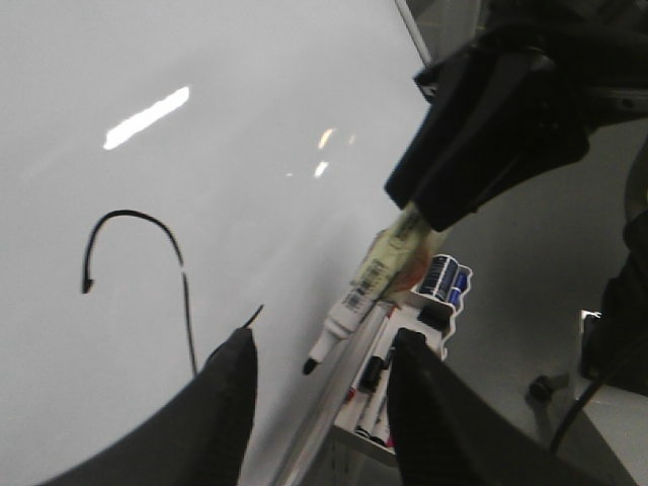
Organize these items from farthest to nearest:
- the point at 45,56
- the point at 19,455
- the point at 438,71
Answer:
the point at 438,71
the point at 45,56
the point at 19,455

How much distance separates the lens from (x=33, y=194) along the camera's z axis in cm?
21.2

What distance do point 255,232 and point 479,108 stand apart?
15.0 centimetres

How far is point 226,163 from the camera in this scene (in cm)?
29.7

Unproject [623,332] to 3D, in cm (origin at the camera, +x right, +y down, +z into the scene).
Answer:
(25.3, 9.3, 42.7)

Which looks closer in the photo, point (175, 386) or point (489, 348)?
point (175, 386)

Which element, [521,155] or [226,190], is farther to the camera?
[226,190]

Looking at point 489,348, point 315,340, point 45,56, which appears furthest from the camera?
point 489,348

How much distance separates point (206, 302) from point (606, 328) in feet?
1.204

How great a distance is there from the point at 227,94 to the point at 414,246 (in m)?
0.161

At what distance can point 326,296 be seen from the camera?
344 mm

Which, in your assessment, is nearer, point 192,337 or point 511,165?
point 511,165

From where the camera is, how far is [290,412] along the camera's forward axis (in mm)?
296

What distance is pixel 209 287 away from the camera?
0.267 m

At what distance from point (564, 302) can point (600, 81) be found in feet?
4.674

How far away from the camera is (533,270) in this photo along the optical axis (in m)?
1.546

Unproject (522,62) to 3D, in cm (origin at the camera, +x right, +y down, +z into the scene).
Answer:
(8.3, -6.7, 21.0)

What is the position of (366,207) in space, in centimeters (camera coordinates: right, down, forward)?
(3.4, -1.3, 41.0)

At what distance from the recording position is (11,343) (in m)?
0.193

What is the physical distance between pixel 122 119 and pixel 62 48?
4.0 centimetres

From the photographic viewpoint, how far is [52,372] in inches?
7.95

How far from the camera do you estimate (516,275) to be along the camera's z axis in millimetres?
1525

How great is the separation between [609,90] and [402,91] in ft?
1.059
